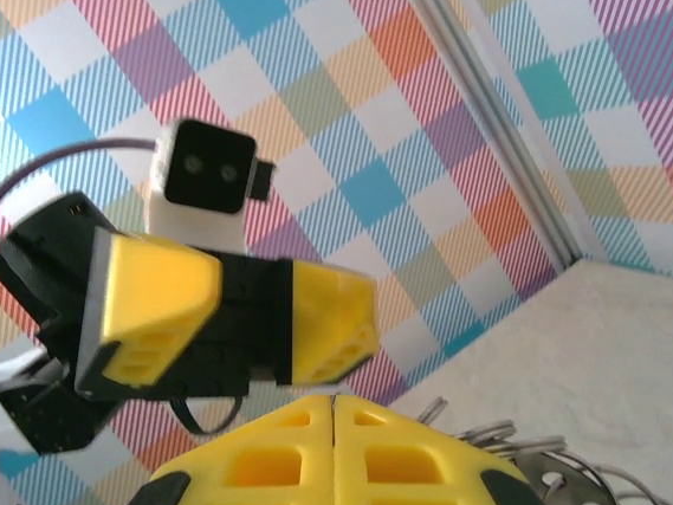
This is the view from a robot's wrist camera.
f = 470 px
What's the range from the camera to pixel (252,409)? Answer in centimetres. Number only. 78
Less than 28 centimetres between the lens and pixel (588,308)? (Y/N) N
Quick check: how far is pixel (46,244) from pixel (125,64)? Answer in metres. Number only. 0.53
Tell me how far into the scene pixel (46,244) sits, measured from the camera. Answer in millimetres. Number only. 239
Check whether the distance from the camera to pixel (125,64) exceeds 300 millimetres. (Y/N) Y
